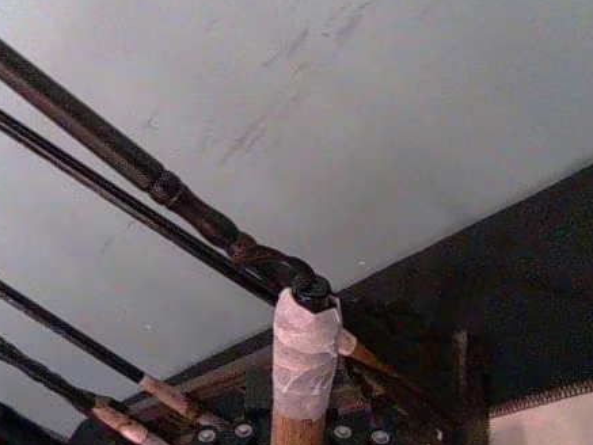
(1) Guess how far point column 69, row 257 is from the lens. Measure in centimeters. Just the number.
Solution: 55.8
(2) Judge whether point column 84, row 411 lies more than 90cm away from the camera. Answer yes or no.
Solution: No
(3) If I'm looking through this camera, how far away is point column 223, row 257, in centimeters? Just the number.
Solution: 21.4
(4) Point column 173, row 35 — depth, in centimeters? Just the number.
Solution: 34.3
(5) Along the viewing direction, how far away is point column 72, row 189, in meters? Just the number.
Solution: 0.479
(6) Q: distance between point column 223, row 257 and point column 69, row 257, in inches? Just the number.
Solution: 16.0
